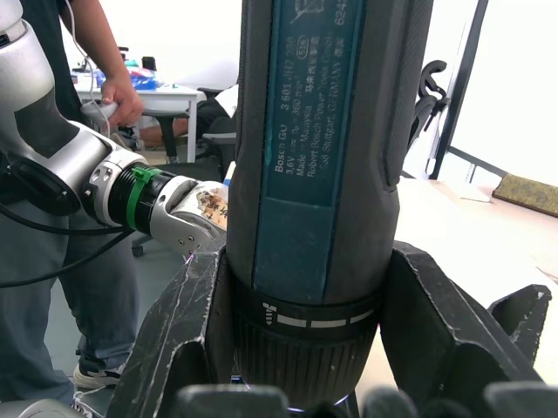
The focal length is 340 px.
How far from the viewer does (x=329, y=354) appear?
0.251 ft

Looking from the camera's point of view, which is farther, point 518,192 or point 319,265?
point 518,192

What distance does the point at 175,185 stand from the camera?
261mm

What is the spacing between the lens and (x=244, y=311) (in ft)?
0.255

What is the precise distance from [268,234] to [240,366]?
0.044m

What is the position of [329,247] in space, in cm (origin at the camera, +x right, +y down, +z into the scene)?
(0.9, 0.8, 6.6)

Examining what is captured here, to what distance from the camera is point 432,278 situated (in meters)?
0.069

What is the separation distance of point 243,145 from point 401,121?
0.030m

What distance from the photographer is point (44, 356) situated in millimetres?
746

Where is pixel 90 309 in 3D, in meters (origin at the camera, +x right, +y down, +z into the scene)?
(-0.463, 0.251, 0.835)

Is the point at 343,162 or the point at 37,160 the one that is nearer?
the point at 343,162

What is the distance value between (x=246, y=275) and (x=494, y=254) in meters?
0.434

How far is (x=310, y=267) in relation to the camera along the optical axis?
2.66 inches

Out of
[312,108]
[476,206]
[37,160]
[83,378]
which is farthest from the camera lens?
[83,378]

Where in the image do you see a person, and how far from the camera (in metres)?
[98,292], 0.813 metres

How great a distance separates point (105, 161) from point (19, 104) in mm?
67

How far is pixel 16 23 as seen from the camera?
213 millimetres

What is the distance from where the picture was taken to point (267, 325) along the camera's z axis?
0.075 meters
